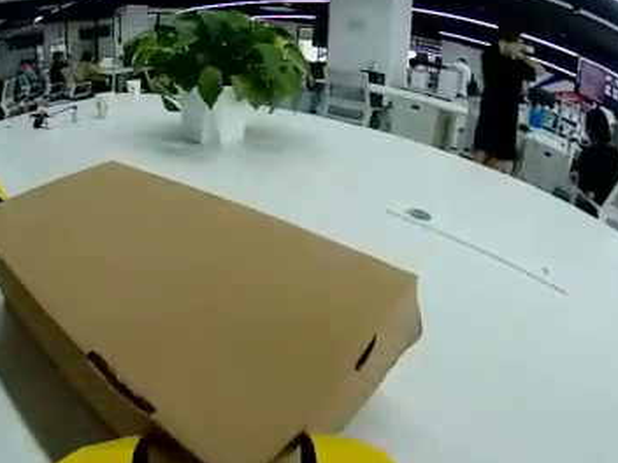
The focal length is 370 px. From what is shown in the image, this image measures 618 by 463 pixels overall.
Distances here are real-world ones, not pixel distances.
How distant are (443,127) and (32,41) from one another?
654.3 cm

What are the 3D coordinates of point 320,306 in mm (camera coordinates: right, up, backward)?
(5, -32, -158)

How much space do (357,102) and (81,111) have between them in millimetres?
2634

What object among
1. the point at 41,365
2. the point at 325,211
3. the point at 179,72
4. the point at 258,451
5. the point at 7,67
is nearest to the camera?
the point at 258,451

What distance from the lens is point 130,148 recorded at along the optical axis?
699mm

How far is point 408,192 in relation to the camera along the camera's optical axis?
63.1cm

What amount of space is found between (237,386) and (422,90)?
18.501 ft

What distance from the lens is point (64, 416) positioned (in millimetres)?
170

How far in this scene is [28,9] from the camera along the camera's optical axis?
4275 millimetres

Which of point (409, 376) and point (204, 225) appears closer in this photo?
point (204, 225)

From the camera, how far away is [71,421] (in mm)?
169

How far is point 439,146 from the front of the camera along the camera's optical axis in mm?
3199

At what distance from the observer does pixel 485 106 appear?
2461 mm

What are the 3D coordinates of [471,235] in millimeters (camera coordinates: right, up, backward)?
(242, 0, -511)

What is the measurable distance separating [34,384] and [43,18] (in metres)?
7.365

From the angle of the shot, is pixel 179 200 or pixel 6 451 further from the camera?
pixel 179 200

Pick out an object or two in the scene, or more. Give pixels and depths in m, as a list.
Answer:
- potted green plant (220,58): 0.627 m

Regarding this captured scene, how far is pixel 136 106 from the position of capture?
4.097 ft
